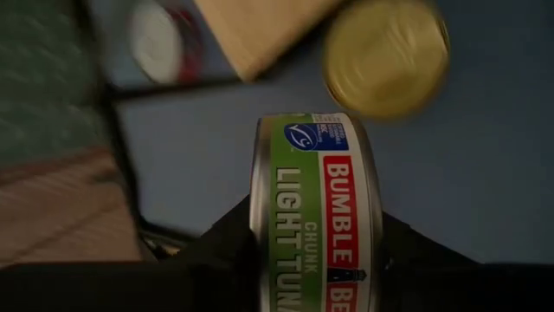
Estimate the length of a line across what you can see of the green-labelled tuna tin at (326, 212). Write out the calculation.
Physical span ≈ 3.5 cm
Edges: (250, 212), (380, 212)
Span in the image = 380 - 250 = 130 px
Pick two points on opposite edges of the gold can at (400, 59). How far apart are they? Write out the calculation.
Physical span ≈ 8.7 cm
Edges: (324, 59), (448, 59)
Span in the image = 448 - 324 = 124 px
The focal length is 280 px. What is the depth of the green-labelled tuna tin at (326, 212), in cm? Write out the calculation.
Depth = focal length * physical span / span in the image = 280 * 3.5 / 130 = 7.5 cm
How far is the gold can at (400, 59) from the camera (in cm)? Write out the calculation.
Depth = focal length * physical span / span in the image = 280 * 8.7 / 124 = 19.6 cm
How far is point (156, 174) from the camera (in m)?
0.44
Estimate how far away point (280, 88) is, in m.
0.29
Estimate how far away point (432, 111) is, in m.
0.22
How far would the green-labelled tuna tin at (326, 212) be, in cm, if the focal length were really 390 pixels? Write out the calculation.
Depth = focal length * physical span / span in the image = 390 * 3.5 / 130 = 10.5 cm
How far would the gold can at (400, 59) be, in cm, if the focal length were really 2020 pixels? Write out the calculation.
Depth = focal length * physical span / span in the image = 2020 * 8.7 / 124 = 141.7 cm
